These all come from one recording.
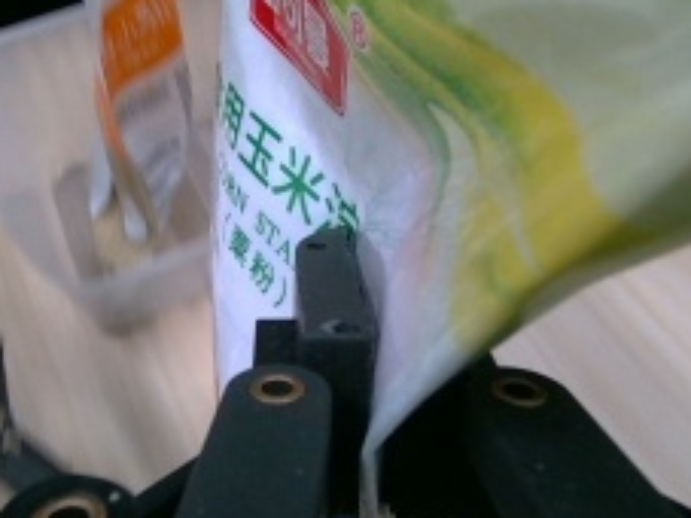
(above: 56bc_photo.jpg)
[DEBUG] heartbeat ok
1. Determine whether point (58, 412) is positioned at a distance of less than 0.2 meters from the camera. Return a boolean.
false
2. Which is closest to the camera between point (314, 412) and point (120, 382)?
point (314, 412)
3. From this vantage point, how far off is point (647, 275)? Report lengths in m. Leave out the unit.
0.347
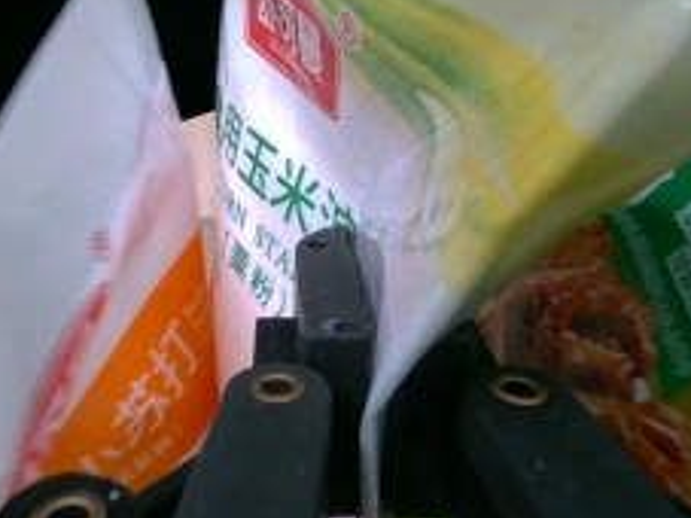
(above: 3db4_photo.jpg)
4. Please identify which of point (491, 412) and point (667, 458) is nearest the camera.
point (491, 412)
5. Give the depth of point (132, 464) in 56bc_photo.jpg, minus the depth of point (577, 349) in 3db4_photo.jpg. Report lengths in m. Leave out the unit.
0.090
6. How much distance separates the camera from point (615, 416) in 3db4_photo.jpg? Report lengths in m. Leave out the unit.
0.177
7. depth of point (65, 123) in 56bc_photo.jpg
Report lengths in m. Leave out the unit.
0.357
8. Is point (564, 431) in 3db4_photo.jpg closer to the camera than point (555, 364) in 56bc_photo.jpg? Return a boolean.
true
